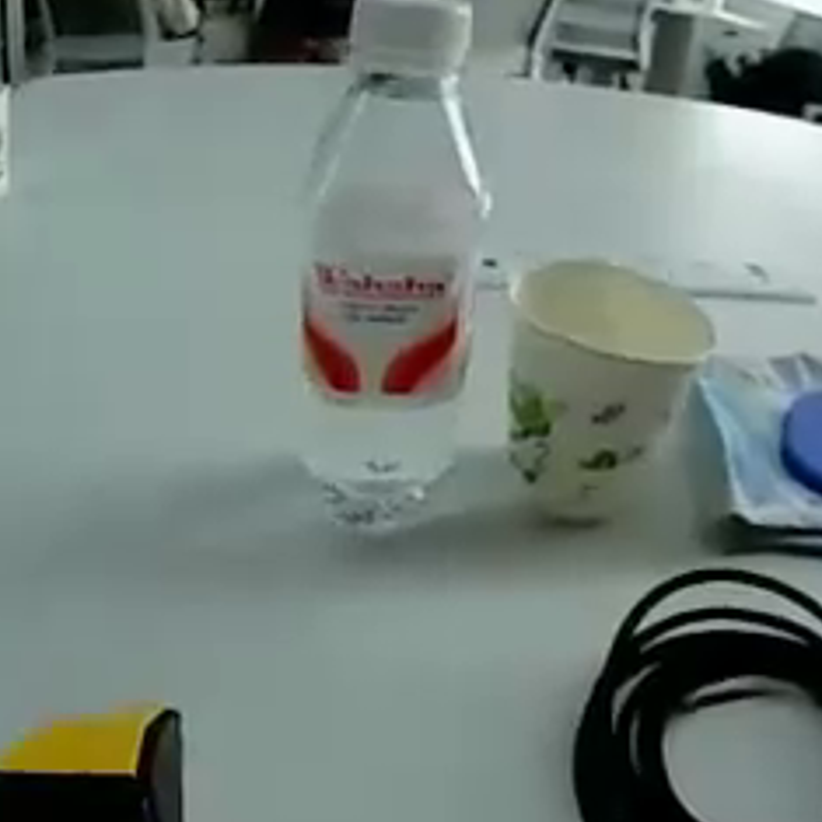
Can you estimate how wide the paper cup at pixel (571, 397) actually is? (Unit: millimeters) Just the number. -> 58
